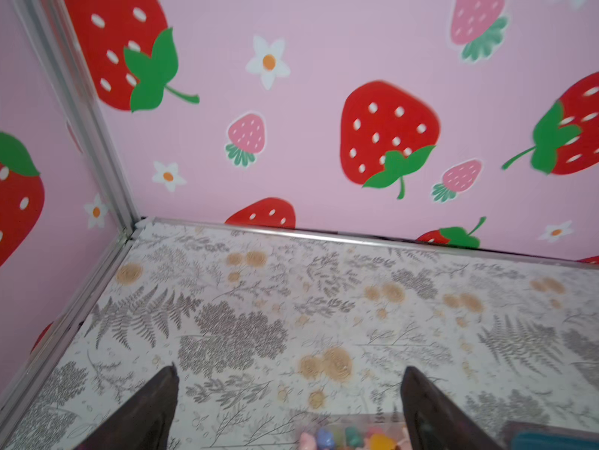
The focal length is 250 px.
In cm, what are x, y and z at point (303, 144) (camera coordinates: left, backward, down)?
(-0.5, -40.7, -12.0)

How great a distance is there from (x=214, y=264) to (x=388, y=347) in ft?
1.01

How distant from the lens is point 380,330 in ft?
1.26

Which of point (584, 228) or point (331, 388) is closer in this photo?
point (331, 388)

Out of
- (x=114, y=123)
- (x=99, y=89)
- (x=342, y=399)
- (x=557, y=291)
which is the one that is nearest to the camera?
(x=342, y=399)

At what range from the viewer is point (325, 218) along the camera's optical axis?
503 millimetres

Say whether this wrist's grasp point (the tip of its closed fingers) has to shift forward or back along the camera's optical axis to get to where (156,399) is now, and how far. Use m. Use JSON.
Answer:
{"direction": "back", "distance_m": 0.018}

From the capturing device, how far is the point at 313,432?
286 mm

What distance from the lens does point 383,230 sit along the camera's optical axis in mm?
531

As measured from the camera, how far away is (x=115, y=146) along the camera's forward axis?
38.1 cm

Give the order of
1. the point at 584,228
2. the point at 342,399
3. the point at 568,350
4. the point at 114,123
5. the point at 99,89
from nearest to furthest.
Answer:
the point at 342,399 < the point at 99,89 < the point at 114,123 < the point at 568,350 < the point at 584,228

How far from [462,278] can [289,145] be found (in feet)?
1.28

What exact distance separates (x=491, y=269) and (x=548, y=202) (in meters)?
0.16

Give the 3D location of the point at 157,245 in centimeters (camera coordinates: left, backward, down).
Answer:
(26.4, -45.8, 3.5)

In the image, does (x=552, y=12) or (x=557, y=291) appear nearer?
(x=552, y=12)

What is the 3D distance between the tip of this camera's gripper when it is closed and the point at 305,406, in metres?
0.26

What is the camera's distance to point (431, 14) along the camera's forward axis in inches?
12.29

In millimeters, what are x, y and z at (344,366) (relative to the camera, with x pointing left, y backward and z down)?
(-61, -340, 182)

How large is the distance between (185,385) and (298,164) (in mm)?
339

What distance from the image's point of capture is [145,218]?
1.548 ft

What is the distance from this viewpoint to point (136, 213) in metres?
0.46

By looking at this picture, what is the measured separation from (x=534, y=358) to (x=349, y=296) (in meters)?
0.28

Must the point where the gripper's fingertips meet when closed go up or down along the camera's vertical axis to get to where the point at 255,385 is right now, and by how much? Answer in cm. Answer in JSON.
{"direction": "down", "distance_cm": 13.8}

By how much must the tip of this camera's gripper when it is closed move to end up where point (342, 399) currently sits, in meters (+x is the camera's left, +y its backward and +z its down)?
(-0.057, -0.218, 0.153)

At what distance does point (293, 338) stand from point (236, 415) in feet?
0.37

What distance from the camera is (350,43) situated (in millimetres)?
325
